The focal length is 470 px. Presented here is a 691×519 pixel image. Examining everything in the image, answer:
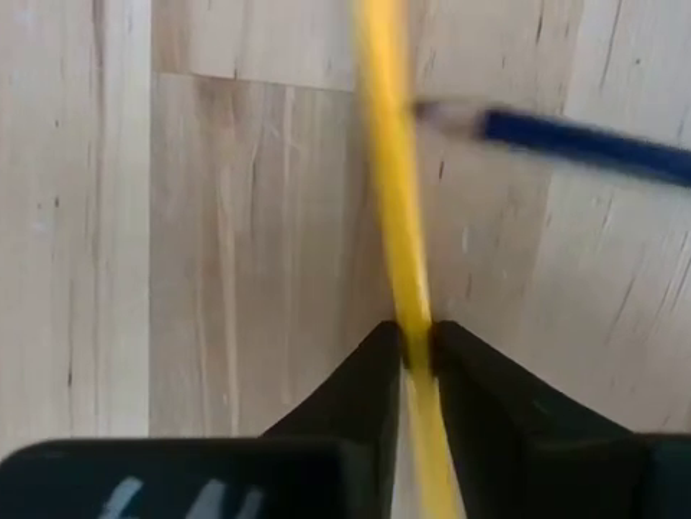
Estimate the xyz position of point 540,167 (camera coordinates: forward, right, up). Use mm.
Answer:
(100, 43, 20)

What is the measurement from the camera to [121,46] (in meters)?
0.103

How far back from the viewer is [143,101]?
0.346 ft

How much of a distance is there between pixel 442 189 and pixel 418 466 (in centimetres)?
6.9

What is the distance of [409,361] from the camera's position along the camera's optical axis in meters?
0.109

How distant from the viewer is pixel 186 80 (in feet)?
0.340

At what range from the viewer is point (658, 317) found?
0.341 feet

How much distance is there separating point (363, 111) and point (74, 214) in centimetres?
7.1

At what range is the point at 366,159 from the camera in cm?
10.3

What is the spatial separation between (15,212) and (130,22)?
2.02 inches

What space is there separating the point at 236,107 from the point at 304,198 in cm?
2.4

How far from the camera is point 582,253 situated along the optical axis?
0.338 ft

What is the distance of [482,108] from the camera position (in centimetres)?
9.9

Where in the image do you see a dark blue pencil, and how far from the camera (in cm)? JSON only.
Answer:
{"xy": [644, 152], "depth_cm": 9.6}

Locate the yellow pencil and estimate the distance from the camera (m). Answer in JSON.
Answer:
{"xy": [392, 159], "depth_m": 0.101}

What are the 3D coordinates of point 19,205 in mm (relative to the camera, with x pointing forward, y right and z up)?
(112, -75, 12)
